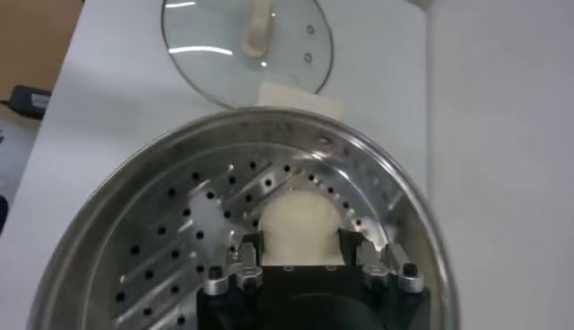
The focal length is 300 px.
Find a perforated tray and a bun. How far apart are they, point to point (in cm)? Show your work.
Perforated tray: pixel (160, 242), depth: about 24.8 cm
Bun: pixel (300, 214), depth: about 23.2 cm
Difference in the image plane: about 12.0 cm
Depth difference = 24.8 - 23.2 = 1.6 cm
Total distance = sqrt(difference in the image plane^2 + depth difference^2) = sqrt(12.0^2 + 1.6^2) = 12.1 cm
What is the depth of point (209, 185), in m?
0.272
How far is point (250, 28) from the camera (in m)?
0.443
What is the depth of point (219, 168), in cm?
27.9
